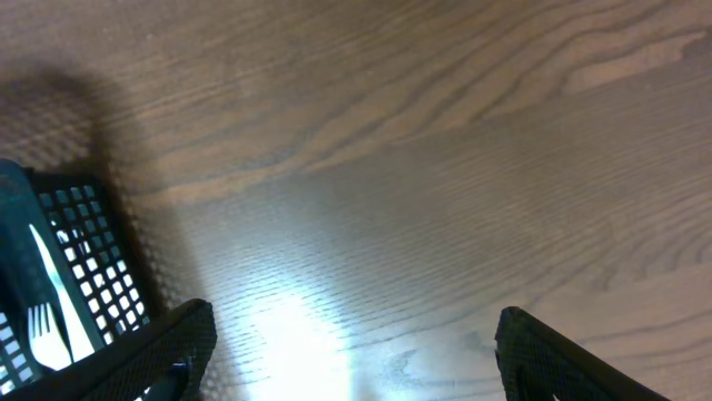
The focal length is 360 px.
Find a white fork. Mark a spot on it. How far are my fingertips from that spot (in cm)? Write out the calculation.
Where the fingertips would meet: at (351, 331), depth ≈ 9.5 cm
White fork: at (48, 346), depth ≈ 29.5 cm
Forward = object depth - fingertip depth = 29.5 - 9.5 = 20.0 cm
Right of the fingertips ≈ -25.1 cm
Down from the fingertips ≈ 8.7 cm
Straight-line distance = sqrt(forward^2 + right^2 + down^2) = sqrt(20.0^2 + (-25.1)^2 + 8.7^2) = 33.3 cm
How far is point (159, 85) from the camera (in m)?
0.281
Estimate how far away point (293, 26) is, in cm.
27.8
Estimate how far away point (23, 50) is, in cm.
27.3
